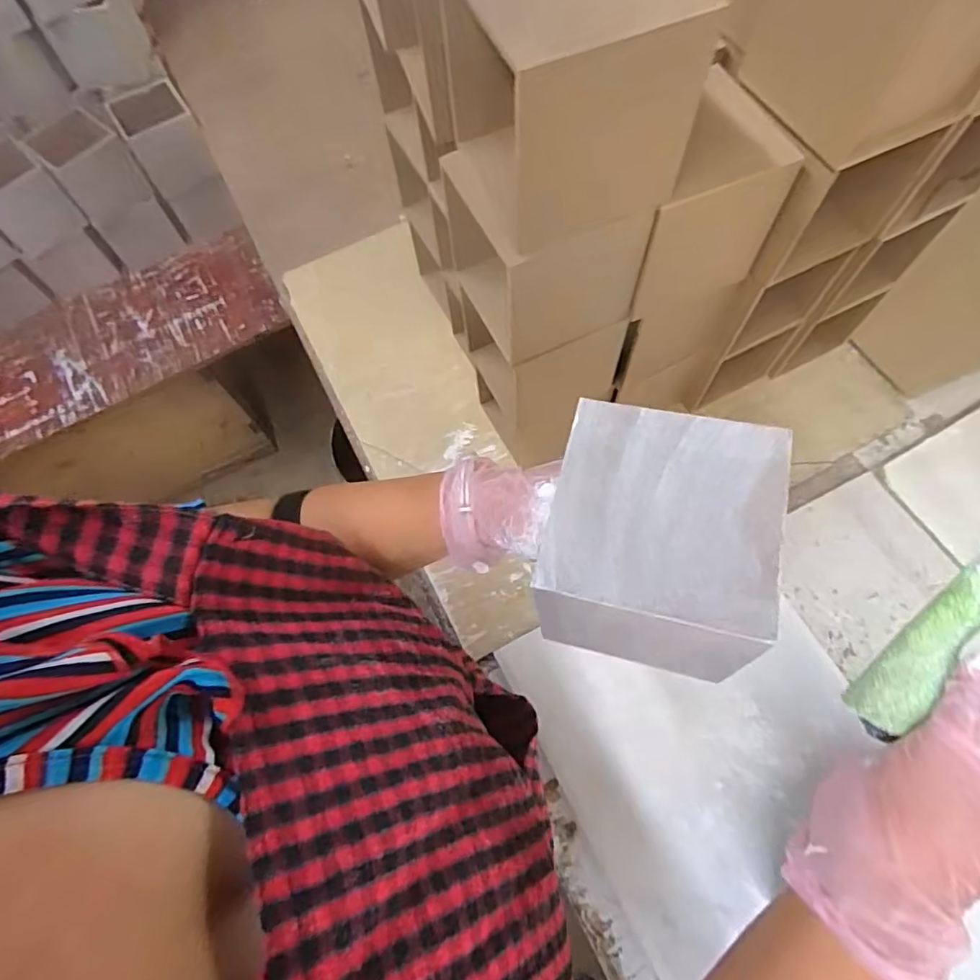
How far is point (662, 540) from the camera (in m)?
0.259
